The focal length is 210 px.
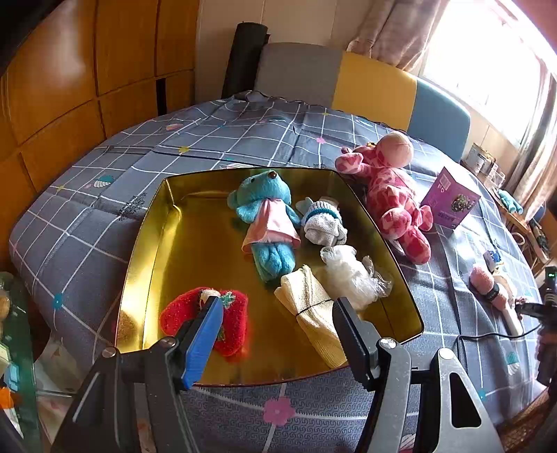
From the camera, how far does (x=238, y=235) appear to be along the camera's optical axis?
0.283 m

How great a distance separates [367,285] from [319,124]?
0.611m

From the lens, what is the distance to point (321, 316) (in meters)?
0.184

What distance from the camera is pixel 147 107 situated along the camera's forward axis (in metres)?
0.752

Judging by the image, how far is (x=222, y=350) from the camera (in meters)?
0.165

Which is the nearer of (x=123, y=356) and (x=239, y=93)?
(x=123, y=356)

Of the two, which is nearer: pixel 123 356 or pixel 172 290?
pixel 123 356

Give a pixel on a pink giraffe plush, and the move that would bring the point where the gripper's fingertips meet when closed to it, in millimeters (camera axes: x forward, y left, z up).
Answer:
(397, 195), offset (128, -167, 101)

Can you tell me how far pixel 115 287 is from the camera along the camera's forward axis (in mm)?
206

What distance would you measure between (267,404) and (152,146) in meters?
0.583

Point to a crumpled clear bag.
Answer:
(351,275)

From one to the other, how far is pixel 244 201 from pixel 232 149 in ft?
0.842

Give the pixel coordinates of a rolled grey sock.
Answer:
(323,223)

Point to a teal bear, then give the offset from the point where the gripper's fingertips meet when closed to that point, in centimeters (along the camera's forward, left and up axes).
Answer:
(268, 223), offset (9.9, 0.9, 5.6)

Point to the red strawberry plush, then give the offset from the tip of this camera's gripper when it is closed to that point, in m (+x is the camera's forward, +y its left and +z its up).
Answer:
(236,320), offset (0.035, 0.032, -0.029)

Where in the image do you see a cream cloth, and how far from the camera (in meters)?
[310, 306], 0.194 meters

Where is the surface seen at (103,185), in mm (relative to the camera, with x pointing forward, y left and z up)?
(336, 371, 124)

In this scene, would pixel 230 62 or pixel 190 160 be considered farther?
pixel 230 62

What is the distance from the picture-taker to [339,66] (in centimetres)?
67.4

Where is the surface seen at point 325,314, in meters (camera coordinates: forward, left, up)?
(0.186, -0.045, -0.066)

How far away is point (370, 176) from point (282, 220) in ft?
0.687

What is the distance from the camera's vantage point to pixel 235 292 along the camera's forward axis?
0.182 metres

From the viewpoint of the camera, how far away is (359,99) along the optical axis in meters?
0.745
